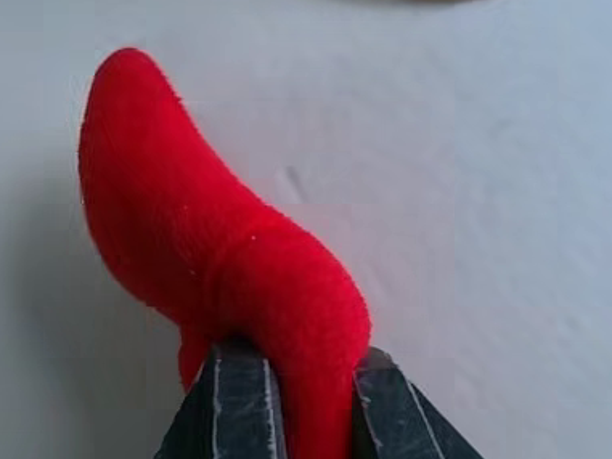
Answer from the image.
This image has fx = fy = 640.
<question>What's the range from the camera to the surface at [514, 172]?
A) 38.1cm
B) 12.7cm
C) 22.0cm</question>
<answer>B</answer>
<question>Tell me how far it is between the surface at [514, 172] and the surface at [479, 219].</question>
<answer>1.2cm.</answer>
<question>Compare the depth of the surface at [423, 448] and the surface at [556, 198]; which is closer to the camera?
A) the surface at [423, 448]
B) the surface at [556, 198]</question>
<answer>A</answer>
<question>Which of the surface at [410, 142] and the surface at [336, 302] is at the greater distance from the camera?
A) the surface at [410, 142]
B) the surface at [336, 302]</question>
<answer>A</answer>
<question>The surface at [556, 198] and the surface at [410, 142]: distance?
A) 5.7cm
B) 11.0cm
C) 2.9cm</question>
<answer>C</answer>
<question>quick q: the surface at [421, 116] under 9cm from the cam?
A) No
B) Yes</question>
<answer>A</answer>
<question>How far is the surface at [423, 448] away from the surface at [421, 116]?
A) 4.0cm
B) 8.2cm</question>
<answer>B</answer>
